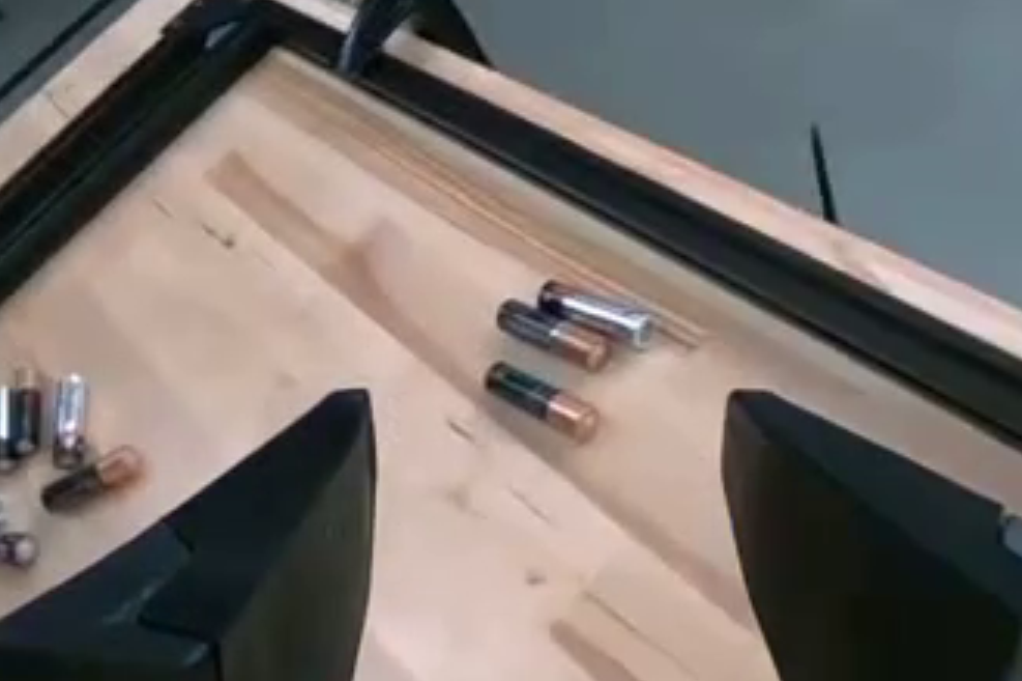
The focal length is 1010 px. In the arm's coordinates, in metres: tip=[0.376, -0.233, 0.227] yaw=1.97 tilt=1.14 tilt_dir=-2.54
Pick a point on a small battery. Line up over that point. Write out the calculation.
Small battery: at (517, 387)
Spot straight below the gripper: below the image
Offset right in the image: about -0.087 m
Offset up in the image: about 0.169 m
Image right, in the arm's axes = (cos(yaw), sin(yaw)) = (cos(1.97), sin(1.97)) = (-0.389, 0.921)
Image up, in the arm's axes = (-sin(yaw), cos(yaw)) = (-0.921, -0.389)
Move = offset right * image right + offset up * image up = -0.087 * (-0.389, 0.921) + 0.169 * (-0.921, -0.389) = (-0.122, -0.146) m
Goal = tip + move = (0.376, -0.233) + (-0.122, -0.146) = (0.254, -0.379) m
Distance to move = sqrt((-0.122)^2 + (-0.146)^2) = 0.190 m
Lined up already (within 0.02 m)? 0.190 >= 0.02, so no
